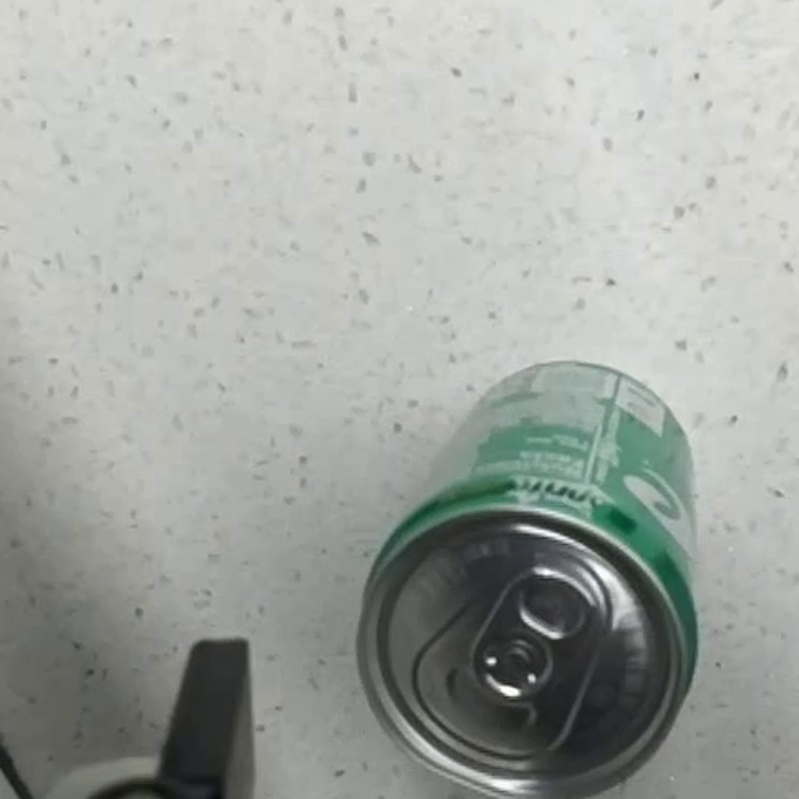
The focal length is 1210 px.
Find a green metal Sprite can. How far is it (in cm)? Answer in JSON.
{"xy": [526, 619], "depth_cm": 19.5}
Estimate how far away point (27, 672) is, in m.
0.357
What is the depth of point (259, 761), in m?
0.348
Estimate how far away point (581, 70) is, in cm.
25.9
